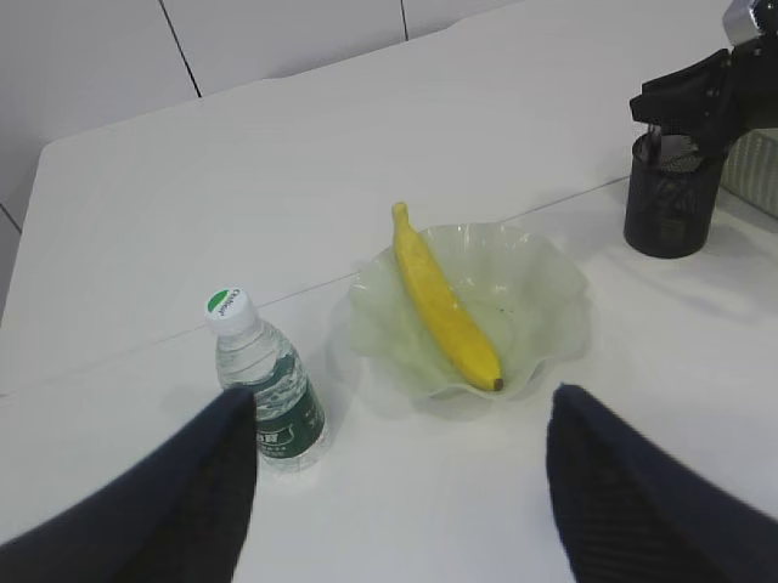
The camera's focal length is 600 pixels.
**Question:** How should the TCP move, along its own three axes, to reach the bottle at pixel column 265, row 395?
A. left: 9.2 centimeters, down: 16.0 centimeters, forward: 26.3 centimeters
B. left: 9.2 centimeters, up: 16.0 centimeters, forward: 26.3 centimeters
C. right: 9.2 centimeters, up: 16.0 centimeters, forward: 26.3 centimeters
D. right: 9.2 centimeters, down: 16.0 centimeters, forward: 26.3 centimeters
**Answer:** A

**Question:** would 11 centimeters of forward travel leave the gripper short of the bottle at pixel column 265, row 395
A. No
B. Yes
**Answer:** B

